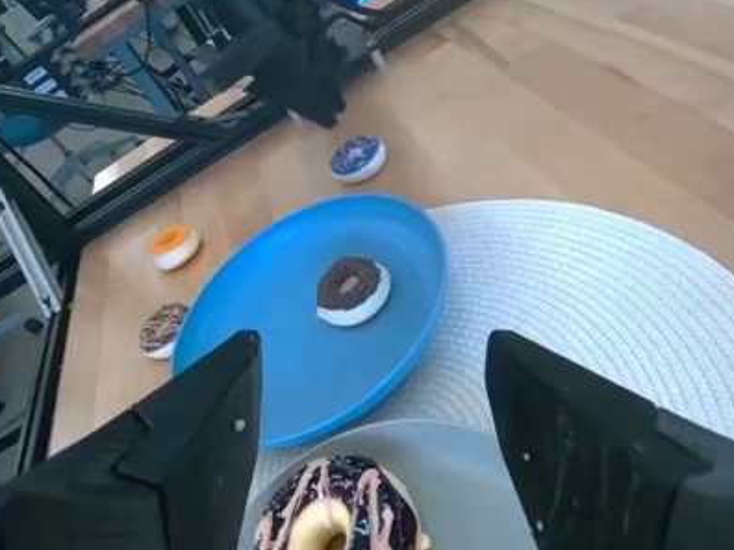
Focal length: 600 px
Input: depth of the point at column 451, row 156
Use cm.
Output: ~48.7 cm
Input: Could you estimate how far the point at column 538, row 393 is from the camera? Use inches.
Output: ~3.6 in
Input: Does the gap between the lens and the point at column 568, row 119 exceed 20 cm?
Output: yes
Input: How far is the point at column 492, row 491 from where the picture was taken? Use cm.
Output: ~27.6 cm
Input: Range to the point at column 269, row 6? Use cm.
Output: ~45.1 cm
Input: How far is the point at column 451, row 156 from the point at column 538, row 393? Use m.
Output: ~0.414 m
